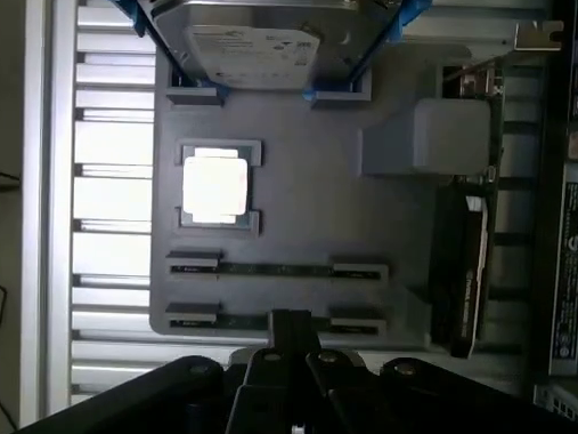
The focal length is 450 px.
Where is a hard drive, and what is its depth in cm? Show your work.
Pixel: (262, 18)
Edges: (122, 9), (407, 22)
Span in pixels = √((407 − 122)² + (22 − 9)²) = 285 px
True span ≈ 11.2 cm
Distance = focal length × true span ÷ span in pixels = 450 × 11.2 ÷ 285 = 17.7 cm
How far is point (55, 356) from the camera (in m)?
0.33
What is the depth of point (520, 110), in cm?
31.3
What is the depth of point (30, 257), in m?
0.32
